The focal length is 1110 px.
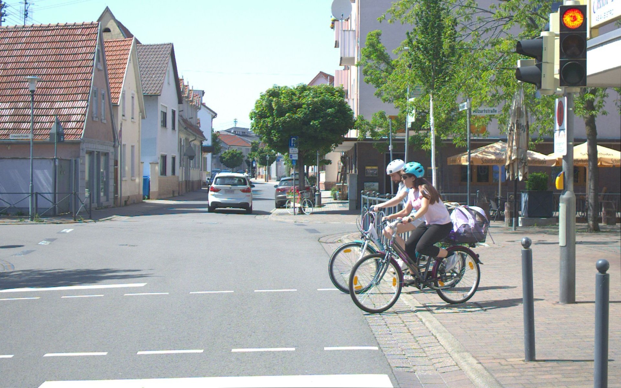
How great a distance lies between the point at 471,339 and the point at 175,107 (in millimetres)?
56803

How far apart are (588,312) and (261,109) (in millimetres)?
33320

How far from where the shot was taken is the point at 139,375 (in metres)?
8.11

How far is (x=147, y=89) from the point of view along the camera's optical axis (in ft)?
179

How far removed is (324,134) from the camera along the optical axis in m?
43.4

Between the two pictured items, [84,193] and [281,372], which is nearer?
[281,372]

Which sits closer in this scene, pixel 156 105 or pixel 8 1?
pixel 156 105

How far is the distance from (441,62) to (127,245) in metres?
7.94

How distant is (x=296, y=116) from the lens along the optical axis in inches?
1641

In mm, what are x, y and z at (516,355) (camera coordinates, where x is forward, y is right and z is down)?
(8524, 1597, 1263)

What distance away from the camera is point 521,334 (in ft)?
31.2

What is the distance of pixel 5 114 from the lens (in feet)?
144

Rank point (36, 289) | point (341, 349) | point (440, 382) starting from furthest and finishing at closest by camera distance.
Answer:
point (36, 289) > point (341, 349) > point (440, 382)

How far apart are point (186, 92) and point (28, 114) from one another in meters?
26.2

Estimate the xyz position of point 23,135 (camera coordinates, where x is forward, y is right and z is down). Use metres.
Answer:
(36.15, -9.29, -1.76)

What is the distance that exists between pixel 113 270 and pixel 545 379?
1105cm

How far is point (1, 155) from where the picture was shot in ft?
142

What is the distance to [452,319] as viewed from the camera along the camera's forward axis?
34.5ft

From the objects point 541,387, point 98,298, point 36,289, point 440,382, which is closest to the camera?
point 541,387

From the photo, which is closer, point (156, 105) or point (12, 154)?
point (12, 154)

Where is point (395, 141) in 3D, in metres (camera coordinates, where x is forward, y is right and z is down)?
(40.46, 3.18, -1.78)

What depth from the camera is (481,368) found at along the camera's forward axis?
813 centimetres

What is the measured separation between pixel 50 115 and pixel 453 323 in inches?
1389
